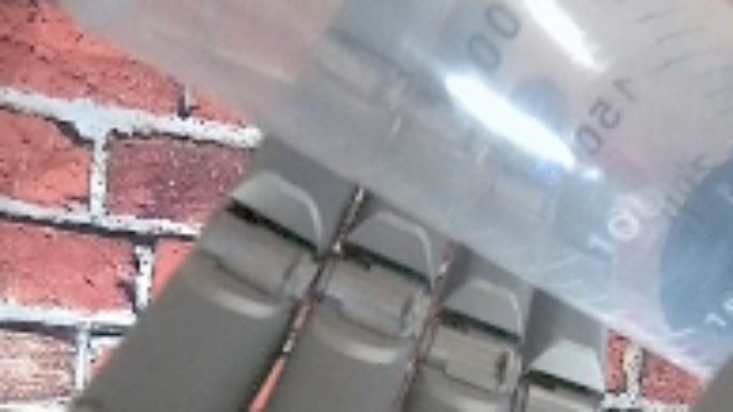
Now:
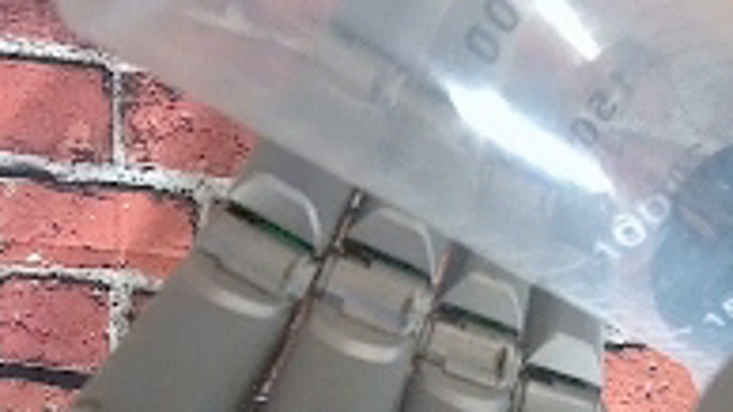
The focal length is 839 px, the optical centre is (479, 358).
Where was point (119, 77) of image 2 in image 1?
hidden
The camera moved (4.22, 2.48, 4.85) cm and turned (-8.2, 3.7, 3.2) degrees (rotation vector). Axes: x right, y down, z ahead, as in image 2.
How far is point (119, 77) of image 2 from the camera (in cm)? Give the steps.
Match in image 1: hidden, so can't triangulate
Depth ≈ 56.9 cm
